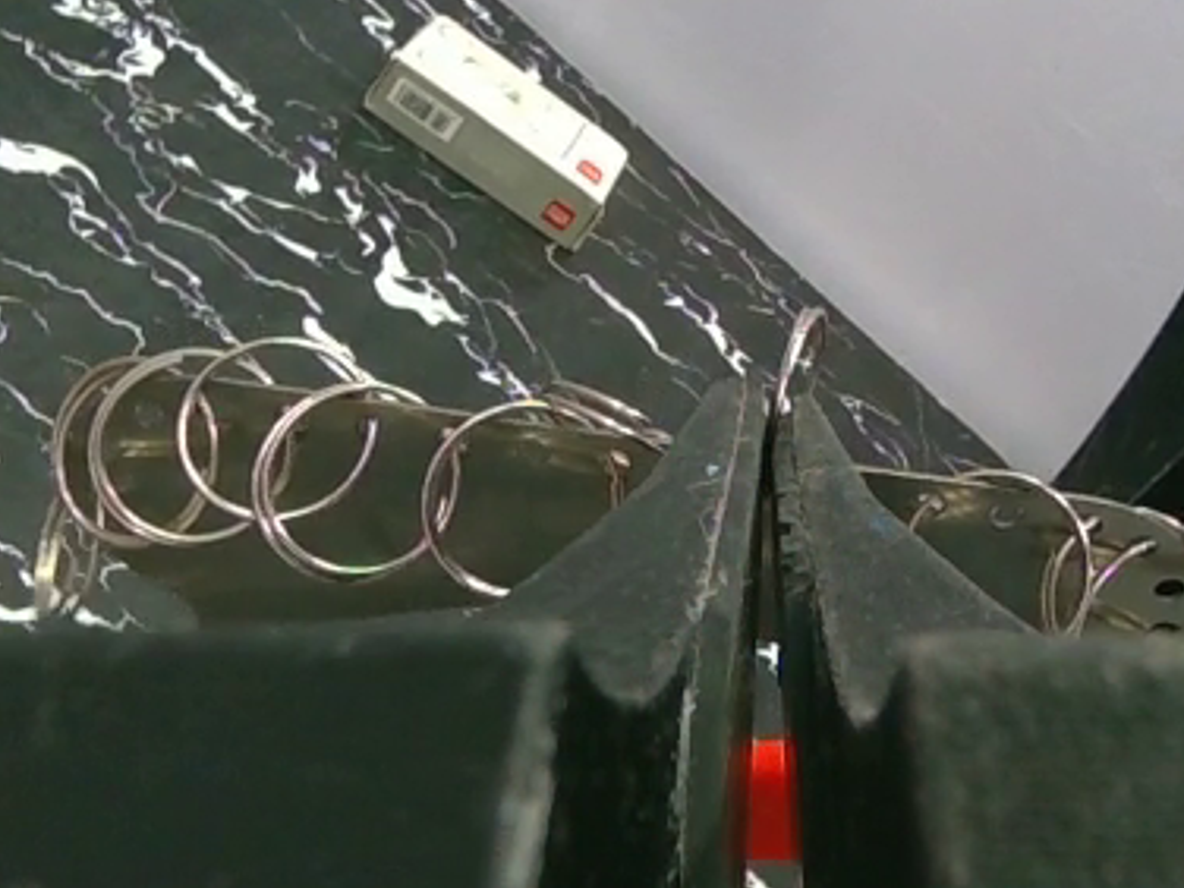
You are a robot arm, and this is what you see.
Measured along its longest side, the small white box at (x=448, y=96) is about 11cm.
